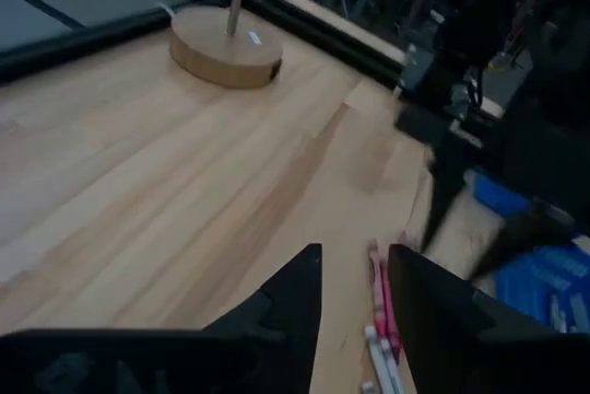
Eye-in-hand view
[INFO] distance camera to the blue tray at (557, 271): 38.0 centimeters
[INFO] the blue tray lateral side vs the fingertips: right
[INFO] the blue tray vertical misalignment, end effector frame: 14.7 centimeters down
